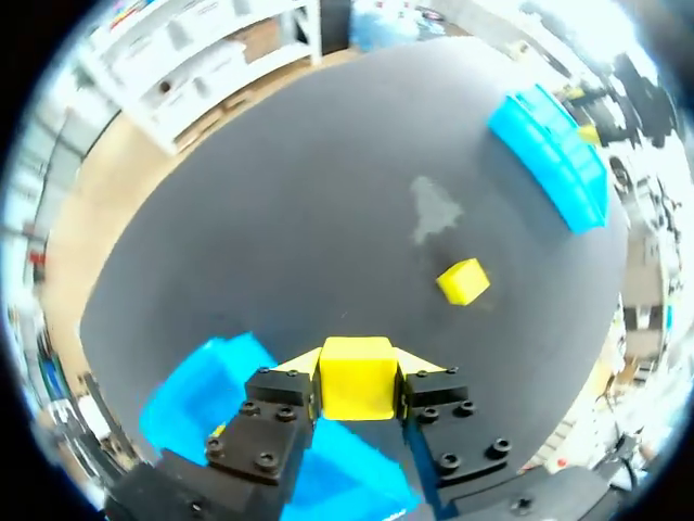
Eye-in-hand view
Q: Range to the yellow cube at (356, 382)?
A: It's roughly 9.0 cm from the lens.
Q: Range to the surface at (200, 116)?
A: It's roughly 89.0 cm from the lens.
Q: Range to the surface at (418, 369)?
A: It's roughly 8.6 cm from the lens.
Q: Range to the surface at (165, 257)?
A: It's roughly 19.0 cm from the lens.
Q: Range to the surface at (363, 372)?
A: It's roughly 9.0 cm from the lens.
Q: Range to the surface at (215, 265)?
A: It's roughly 19.5 cm from the lens.
